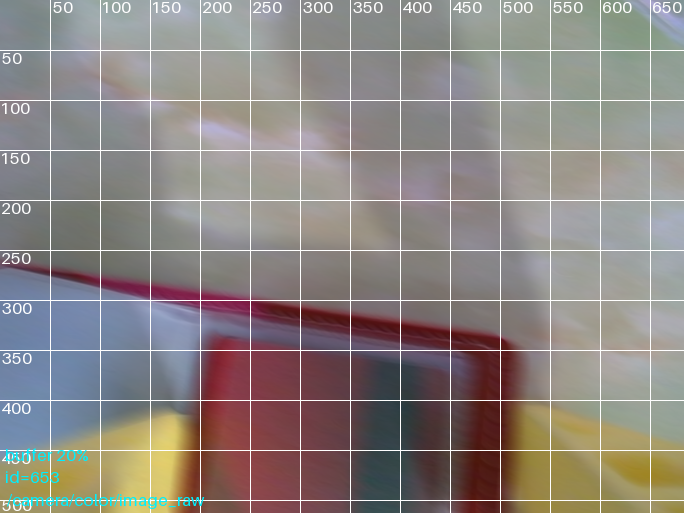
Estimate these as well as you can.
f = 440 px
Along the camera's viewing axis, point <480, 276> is 10 centimeters out.
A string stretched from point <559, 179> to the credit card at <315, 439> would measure 8 centimeters.
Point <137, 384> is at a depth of 10 centimeters.
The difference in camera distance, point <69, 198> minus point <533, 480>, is 3 centimeters.
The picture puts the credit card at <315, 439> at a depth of 9 centimeters.
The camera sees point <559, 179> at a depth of 10 centimeters.
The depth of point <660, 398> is 9 centimeters.
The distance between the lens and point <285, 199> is 11 centimeters.
